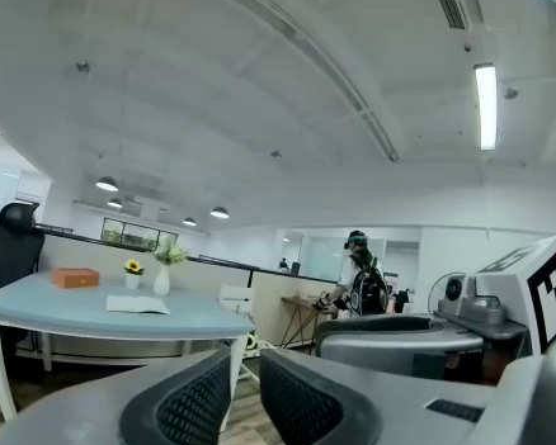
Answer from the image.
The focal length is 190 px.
How much distance separates the camera from the point at (161, 148)? Tell me briefly. Looks like 4.17 m.
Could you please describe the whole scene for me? This is a bright indoor space with white walls, a white ceiling and several hanging lamps. On the left is a light blue table holding flowers, a box and an open book, with a dark chair beside it. Further back, a person wearing headgear stands near a wooden table, and grey and white robotic equipment fills the right side.
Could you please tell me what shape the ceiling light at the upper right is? It is a long, narrow rectangle.
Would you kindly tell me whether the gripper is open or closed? The gripper appears to be open, with a gap between its two dark fingers.
Is the notebook @ (137, 304) nearer the camera than the point at (323, 271) is? Yes
Does the point at (319, 254) or the point at (328, 131) sit farther from the camera? Answer in a sentence. The point at (319, 254) is the farther one.
does the point at (394, 142) sit closer to the lens than the point at (296, 142) does Yes
